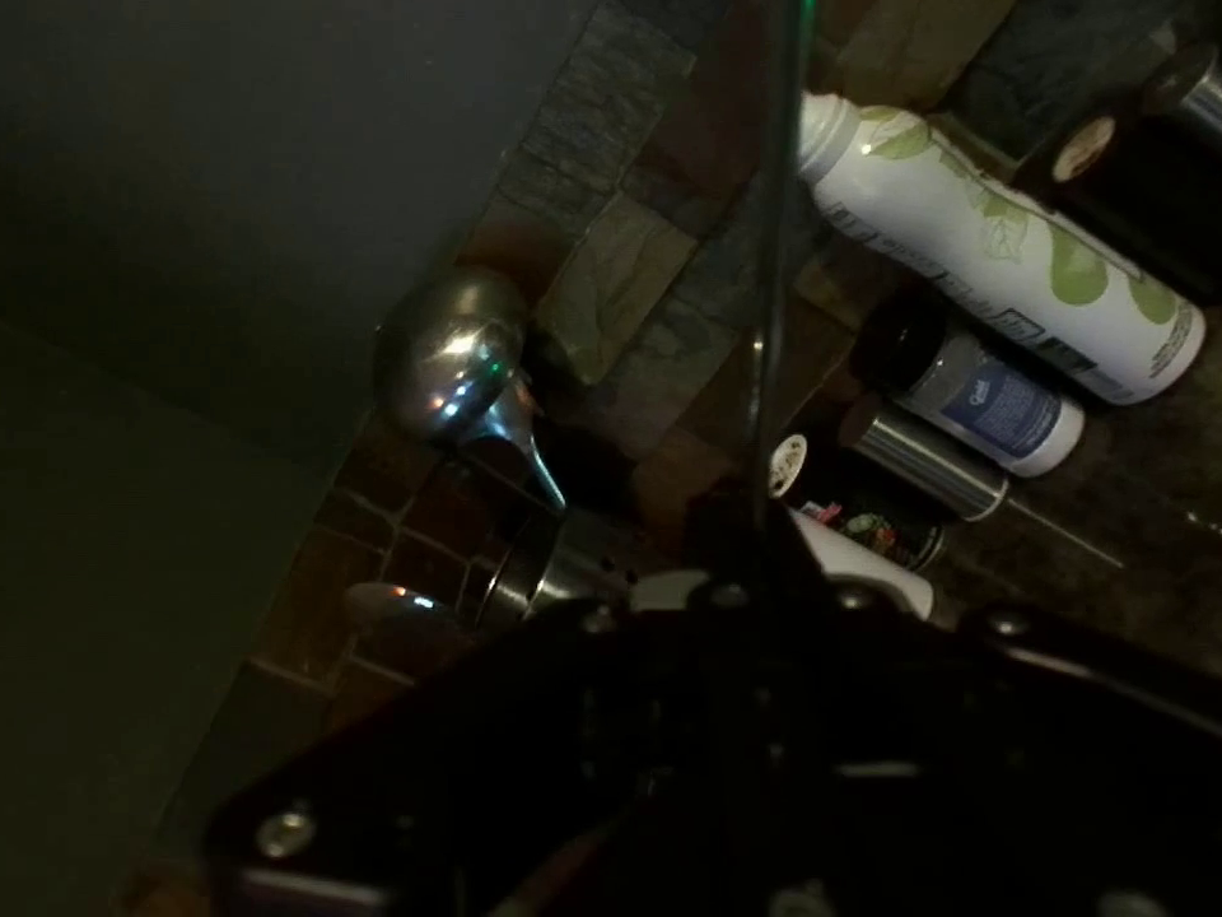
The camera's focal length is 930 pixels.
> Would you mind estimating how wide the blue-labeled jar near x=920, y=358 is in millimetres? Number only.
41
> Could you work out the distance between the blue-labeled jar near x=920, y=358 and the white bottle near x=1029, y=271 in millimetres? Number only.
59
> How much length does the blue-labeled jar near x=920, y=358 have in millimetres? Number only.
111
